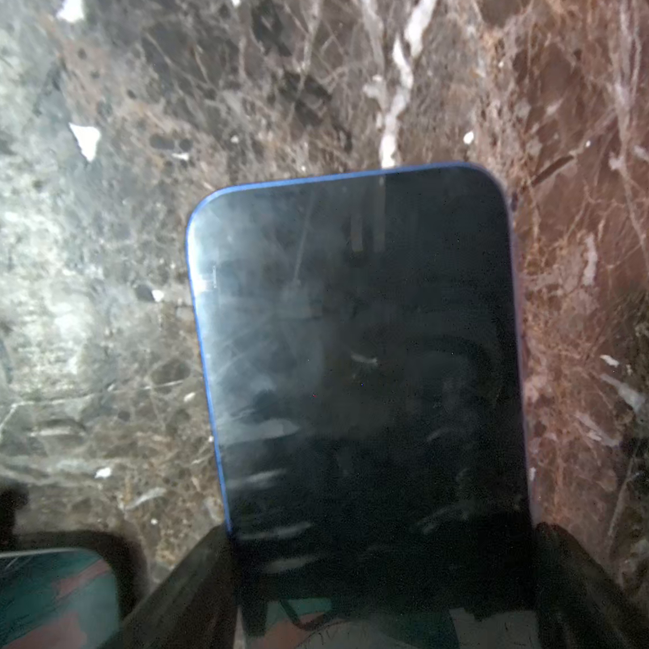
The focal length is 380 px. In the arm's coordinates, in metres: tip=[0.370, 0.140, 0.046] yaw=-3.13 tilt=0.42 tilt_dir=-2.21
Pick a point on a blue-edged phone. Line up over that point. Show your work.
Blue-edged phone: at (354, 343)
Going straight down, the gripper lands at: (384, 545)
Gap right in the picture ≈ -0.007 m
Gap up in the picture ≈ 0.048 m
Picture right, in the arm's axes = (cos(yaw), sin(yaw)) = (cos(-3.13), sin(-3.13)) = (-1.000, -0.012)
Picture up, in the arm's axes = (-sin(yaw), cos(yaw)) = (0.012, -1.000)
Move = gap right × picture right + gap up × picture up = -0.007 × (-1.000, -0.012) + 0.048 × (0.012, -1.000) = (0.008, -0.048) m
Target = tip + move = (0.370, 0.140) + (0.008, -0.048) = (0.378, 0.092) m
Distance to move = √(0.008² + (-0.048)²) = 0.049 m
Lined up before the move (within 0.02 m)? 0.049 ≥ 0.02, so no
